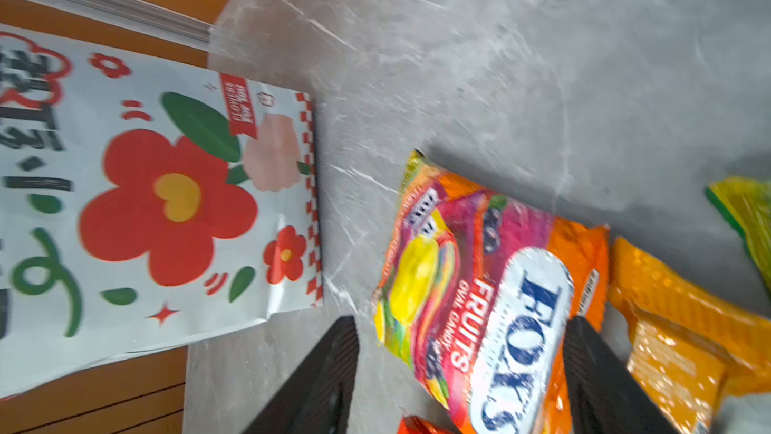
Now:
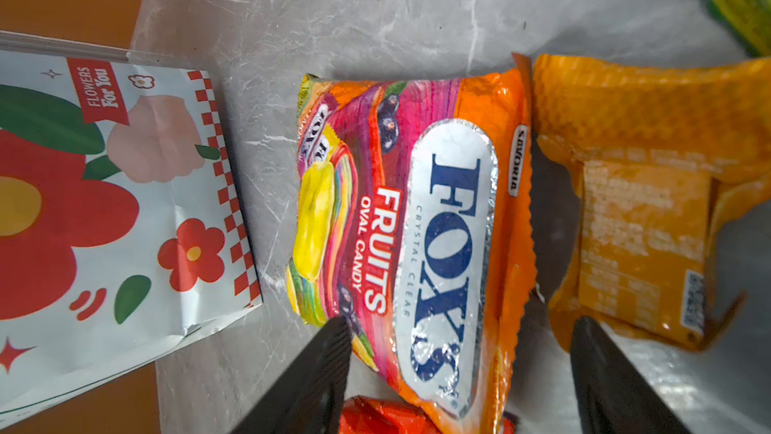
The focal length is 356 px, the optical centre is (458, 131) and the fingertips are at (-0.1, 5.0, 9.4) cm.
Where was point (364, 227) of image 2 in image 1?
[459, 303]
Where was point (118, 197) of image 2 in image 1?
[246, 201]
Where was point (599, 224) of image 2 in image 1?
[641, 365]
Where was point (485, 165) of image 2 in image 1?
[564, 294]
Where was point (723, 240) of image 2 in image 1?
[725, 405]
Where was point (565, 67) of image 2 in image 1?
[638, 257]
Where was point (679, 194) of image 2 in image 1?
[701, 370]
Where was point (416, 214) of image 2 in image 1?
[504, 309]
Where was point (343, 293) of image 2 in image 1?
[432, 345]
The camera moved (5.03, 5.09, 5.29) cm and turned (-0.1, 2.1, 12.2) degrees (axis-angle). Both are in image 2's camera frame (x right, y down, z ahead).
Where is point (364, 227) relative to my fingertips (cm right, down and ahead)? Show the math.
Match in image 1: (459, 303)
Lens distortion: small
Corrected for the turn = (459, 303) rotated by (0.1, -2.1, -12.2) degrees = (482, 299)
Shift in x = 482 - 364 = 118 px
Pixels from centre = 482 - 458 = 24 px
Depth = (focal length × move right - pixels from centre × move ahead) / shift = (356 × 5.03 - 24 × 5.29) / 118 = (1790.68 - 126.96) / 118 = 1663.72 / 118 = 14.1 cm
Right of the camera ≈ -3.7 cm
Down from the camera ≈ 3.5 cm
Offset = (right, down, depth) - fingertips = (-3.7, 3.5, 14.1) - (-0.1, 5.0, 9.4) = (-3.6, -1.5, 4.7) cm
Is that point where the fingertips would close? no
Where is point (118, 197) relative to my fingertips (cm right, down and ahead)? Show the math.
Match in image 1: (246, 201)
Lens distortion: small
Corrected for the turn = (246, 201) rotated by (0.1, -2.1, -12.2) degrees = (248, 247)
Shift in x = 248 - 118 = 130 px
Pixels from centre = 248 - 458 = -210 px
Depth = (focal length × move right - pixels from centre × move ahead) / shift = (356 × 5.03 - (-210) × 5.29) / 130 = (1790.68 - (-1110.9)) / 130 = 2901.58 / 130 = 22.3 cm
Right of the camera ≈ -21.3 cm
Down from the camera ≈ 3.9 cm
Offset = (right, down, depth) - fingertips = (-21.3, 3.9, 22.3) - (-0.1, 5.0, 9.4) = (-21.2, -1.1, 12.9) cm
Is that point where the fingertips would close? no
